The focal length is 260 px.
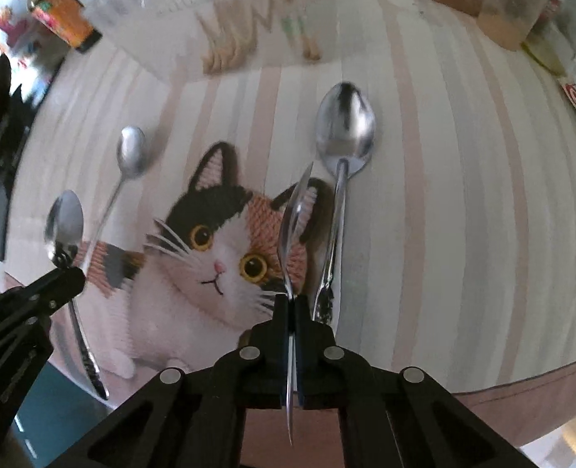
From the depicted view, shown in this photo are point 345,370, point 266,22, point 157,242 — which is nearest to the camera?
point 345,370

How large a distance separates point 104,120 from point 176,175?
12.8 cm

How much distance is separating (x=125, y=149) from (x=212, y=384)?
17.9cm

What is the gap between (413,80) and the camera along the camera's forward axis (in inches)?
5.63

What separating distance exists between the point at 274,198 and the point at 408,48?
159 millimetres

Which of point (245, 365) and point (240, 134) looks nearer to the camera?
point (245, 365)

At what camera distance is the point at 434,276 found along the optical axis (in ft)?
0.428

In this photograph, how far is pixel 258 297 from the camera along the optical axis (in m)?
0.142

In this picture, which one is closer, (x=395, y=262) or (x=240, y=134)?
(x=395, y=262)

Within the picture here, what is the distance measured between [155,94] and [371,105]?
0.173 m

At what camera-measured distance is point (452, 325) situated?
125 mm

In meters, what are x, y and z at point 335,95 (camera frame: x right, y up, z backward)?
(0.027, 0.080, -0.133)

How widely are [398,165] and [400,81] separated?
6.6 cm

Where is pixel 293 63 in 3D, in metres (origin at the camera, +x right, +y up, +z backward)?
(0.003, 0.123, -0.157)

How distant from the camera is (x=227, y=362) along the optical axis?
0.234 feet

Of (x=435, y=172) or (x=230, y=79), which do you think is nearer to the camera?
(x=435, y=172)

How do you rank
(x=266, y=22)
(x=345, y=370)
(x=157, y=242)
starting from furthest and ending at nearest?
(x=157, y=242) > (x=266, y=22) > (x=345, y=370)

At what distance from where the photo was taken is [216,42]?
133 mm

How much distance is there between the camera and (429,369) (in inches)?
4.86

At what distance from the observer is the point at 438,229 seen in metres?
0.133

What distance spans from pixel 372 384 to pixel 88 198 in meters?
0.244

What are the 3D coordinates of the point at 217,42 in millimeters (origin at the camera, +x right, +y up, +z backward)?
(-48, 128, -133)

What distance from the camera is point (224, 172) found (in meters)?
0.154
